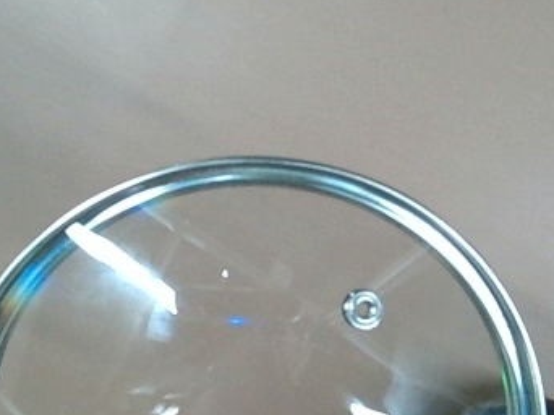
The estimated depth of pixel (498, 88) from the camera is 43 centimeters.
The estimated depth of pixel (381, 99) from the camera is 43 centimeters.
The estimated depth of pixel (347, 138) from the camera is 44 centimeters.
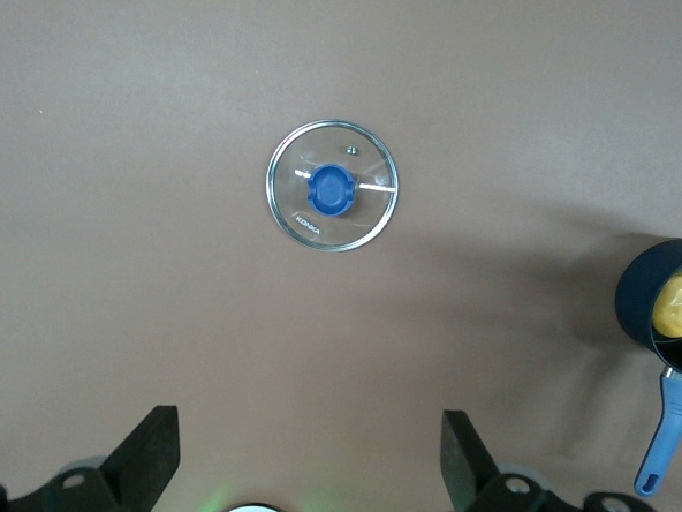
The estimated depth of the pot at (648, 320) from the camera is 54 centimeters.
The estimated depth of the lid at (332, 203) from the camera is 54 centimeters.
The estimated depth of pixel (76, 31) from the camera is 56 centimeters.
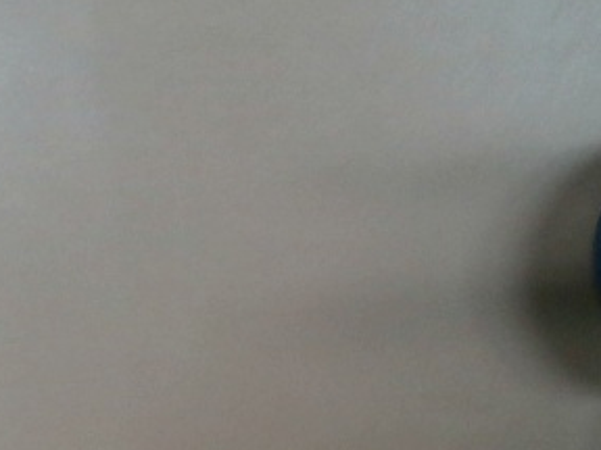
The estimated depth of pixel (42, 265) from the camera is 51 centimeters.
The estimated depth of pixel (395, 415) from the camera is 56 centimeters.
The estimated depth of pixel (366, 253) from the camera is 54 centimeters.
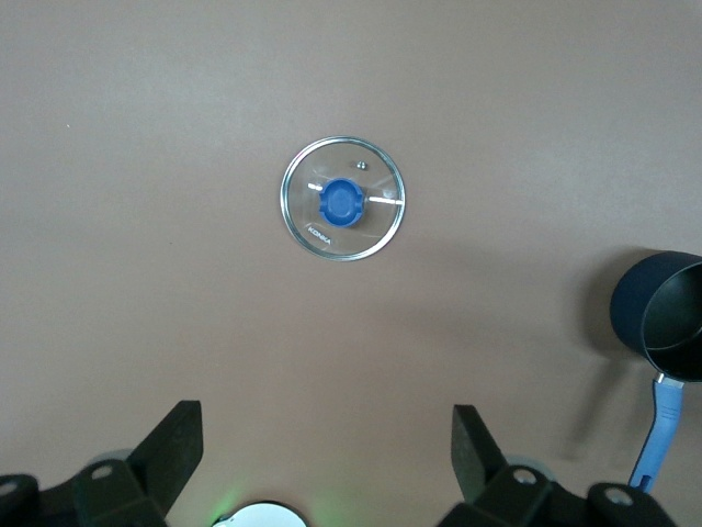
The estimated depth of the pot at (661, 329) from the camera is 61 centimeters.
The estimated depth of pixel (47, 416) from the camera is 67 centimeters.
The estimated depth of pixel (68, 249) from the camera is 62 centimeters.
